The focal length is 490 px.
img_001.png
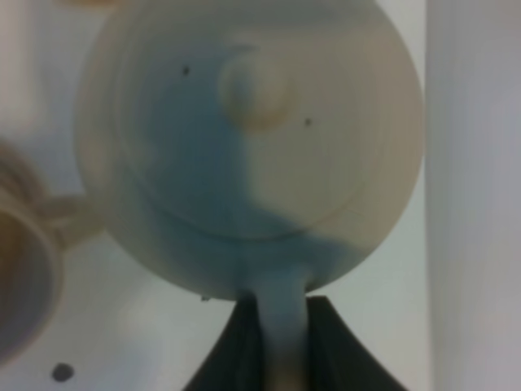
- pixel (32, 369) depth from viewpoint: 7 inches
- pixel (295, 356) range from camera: 4 inches
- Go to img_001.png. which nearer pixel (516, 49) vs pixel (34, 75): Pixel (34, 75)
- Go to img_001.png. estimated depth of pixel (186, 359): 9 inches
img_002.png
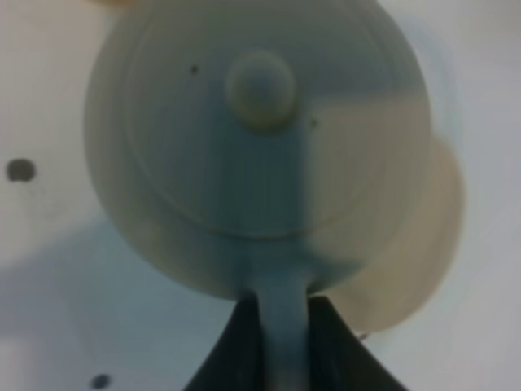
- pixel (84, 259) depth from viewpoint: 7 inches
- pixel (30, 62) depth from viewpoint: 6 inches
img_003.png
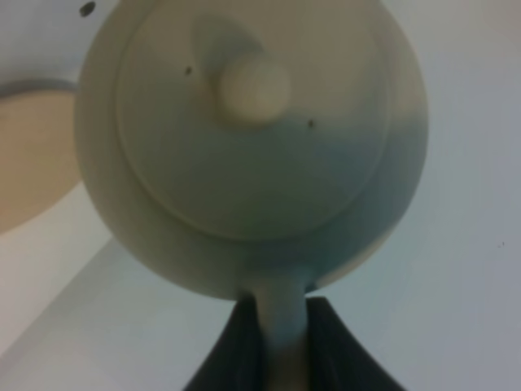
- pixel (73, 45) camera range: 8 inches
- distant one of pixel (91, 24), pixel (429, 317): Pixel (429, 317)
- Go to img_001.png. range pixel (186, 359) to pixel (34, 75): 5 inches
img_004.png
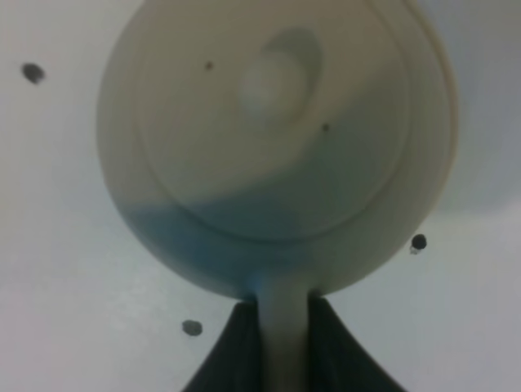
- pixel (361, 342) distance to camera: 7 inches
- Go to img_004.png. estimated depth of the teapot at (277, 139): 6 inches
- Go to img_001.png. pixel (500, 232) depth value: 16 inches
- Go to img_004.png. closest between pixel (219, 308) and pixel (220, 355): Pixel (220, 355)
